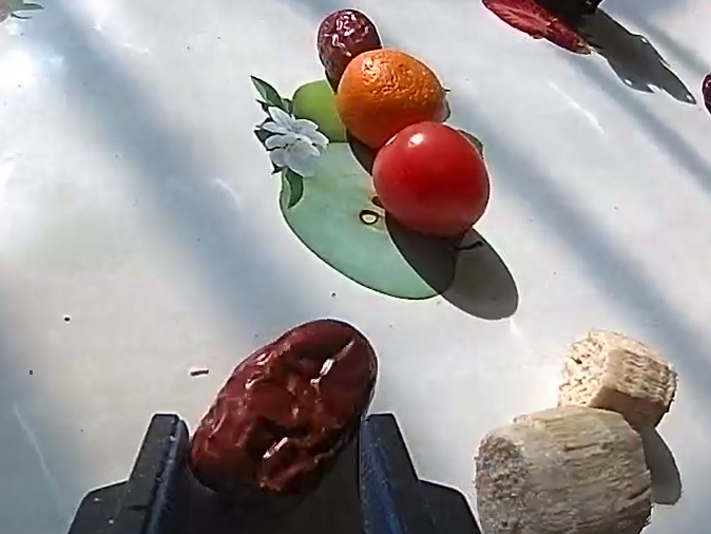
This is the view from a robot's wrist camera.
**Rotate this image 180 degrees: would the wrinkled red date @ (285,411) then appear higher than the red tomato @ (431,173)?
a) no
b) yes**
b)

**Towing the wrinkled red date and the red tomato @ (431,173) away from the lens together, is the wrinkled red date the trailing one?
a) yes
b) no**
a)

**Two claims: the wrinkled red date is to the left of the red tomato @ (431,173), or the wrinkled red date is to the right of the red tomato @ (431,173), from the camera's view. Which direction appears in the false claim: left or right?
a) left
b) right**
b)

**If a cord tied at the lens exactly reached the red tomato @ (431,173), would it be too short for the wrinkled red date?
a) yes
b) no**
b)

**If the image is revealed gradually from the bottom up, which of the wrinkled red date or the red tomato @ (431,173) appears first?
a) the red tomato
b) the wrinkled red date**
b)

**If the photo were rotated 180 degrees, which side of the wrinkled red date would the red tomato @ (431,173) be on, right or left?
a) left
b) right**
a)

